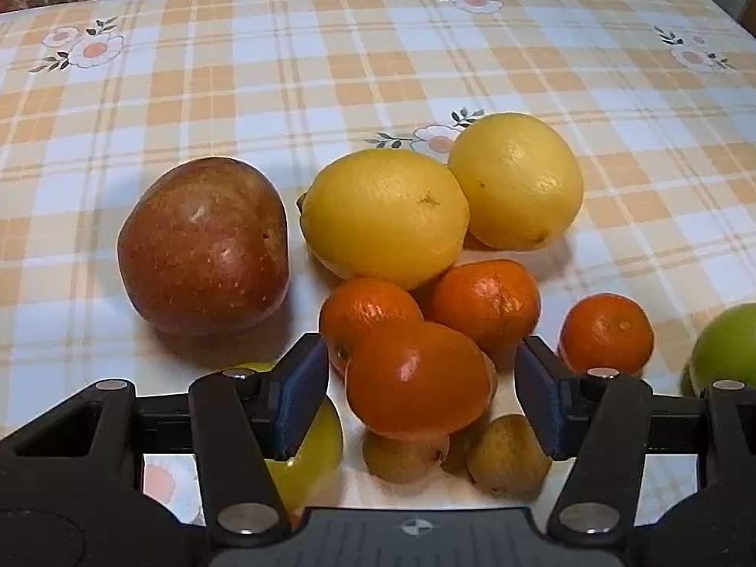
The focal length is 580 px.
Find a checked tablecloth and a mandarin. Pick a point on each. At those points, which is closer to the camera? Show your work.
Checked tablecloth: at (509, 57), depth ~ 36.1 cm
Mandarin: at (419, 379), depth ~ 15.5 cm
Compare the depths: 15.5 < 36.1
Closer to the camera: mandarin
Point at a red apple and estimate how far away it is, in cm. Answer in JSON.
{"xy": [202, 247], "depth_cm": 17.7}
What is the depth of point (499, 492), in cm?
18.4
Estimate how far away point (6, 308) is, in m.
0.199
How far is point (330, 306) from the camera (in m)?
0.193
